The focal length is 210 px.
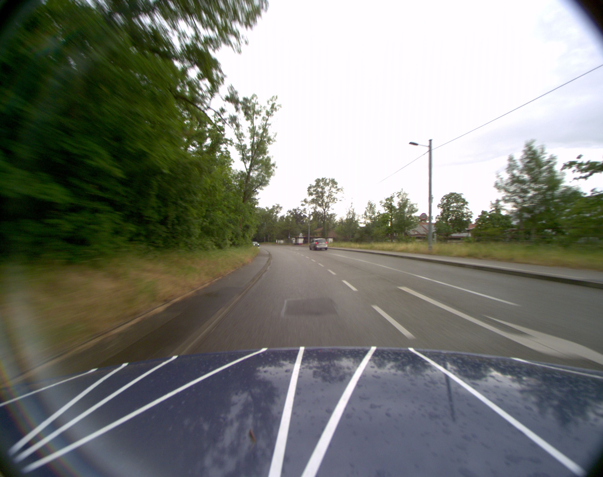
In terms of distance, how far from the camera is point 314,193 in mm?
48837

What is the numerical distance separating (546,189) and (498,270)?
9.77 metres

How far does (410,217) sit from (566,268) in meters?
21.3

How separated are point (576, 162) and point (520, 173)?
29807mm

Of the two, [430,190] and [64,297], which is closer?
[64,297]

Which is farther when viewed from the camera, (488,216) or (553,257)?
(488,216)

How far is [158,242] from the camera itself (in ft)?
26.3

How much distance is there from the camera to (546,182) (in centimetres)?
1316

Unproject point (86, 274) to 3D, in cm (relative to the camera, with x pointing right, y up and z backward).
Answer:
(-484, -75, -474)

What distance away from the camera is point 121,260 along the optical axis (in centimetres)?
574

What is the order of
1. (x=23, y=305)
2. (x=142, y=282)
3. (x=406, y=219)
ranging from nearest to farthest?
(x=23, y=305), (x=142, y=282), (x=406, y=219)

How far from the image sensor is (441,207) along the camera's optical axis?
5490cm

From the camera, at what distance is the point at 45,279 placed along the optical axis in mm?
4167

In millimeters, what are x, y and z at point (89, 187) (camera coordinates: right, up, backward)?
(-4851, 1204, -4812)

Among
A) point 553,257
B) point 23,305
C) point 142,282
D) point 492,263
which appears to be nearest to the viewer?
point 23,305

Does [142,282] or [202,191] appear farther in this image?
[202,191]

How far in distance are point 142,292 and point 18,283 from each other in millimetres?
1901

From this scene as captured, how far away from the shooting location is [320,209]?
53.8 meters

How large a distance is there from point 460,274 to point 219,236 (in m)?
13.5

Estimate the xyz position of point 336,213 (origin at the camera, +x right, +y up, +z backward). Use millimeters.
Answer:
(8521, 6800, -52451)

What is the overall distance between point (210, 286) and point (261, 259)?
10.1m

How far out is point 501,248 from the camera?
12.4 m

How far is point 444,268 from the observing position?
10117mm
